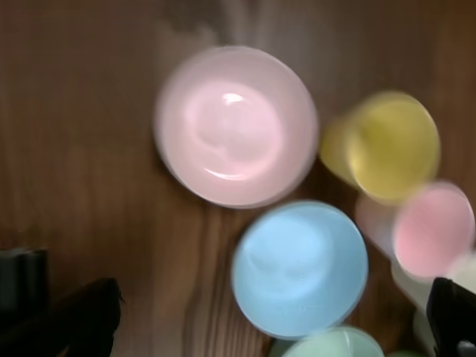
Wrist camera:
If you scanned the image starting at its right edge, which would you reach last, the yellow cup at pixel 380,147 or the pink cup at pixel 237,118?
The pink cup
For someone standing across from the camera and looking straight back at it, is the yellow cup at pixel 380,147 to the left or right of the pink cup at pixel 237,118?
Left
